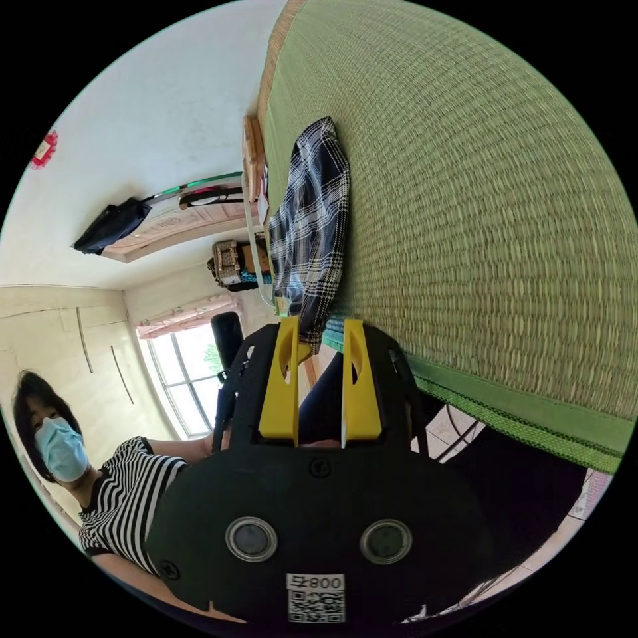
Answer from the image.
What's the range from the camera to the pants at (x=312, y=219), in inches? about 8.6 in
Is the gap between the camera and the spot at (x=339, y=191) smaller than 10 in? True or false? true
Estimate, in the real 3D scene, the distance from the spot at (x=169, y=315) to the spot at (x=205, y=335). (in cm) about 73.1 cm
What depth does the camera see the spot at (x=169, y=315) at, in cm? about 245.6 cm
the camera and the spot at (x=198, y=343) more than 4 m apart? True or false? false
